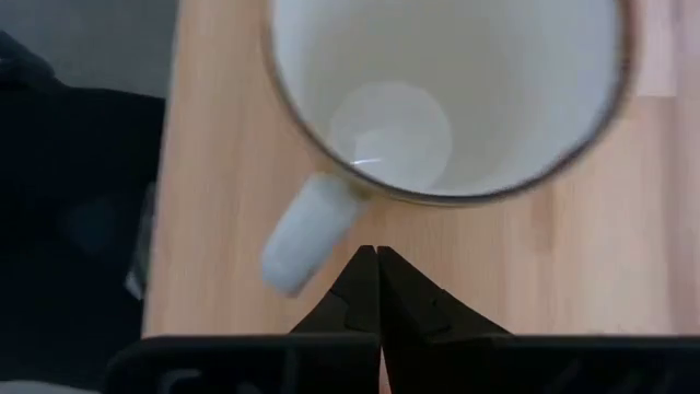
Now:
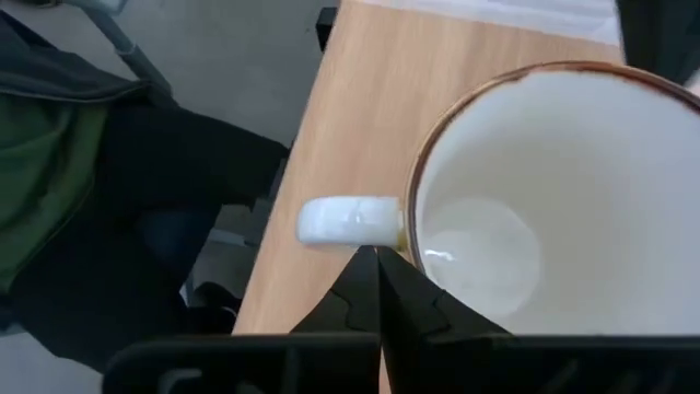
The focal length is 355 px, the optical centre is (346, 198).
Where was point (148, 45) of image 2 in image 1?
[17, 22]
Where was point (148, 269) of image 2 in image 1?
[82, 267]
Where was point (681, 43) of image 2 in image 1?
moved
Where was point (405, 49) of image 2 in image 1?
out of view
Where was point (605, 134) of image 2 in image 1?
out of view
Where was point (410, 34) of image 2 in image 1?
out of view
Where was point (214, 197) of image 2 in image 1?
[137, 176]
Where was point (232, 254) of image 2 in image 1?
hidden
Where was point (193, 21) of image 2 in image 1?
out of view
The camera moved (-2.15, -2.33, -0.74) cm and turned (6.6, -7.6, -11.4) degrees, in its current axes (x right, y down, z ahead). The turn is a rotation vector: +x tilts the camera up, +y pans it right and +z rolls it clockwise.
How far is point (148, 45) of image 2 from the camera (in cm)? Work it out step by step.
In image 1: (17, 22)
Lens distortion: small
Without the rotation = (17, 22) rotated by (-6.6, 7.6, 11.4) degrees = (139, 36)
Disparity in x = 139 - 148 = -9 px, too small to triangulate
Depth ≈ 119.7 cm
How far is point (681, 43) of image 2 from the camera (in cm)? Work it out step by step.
In image 1: it moved, so can't triangulate
Depth ≈ 10.2 cm
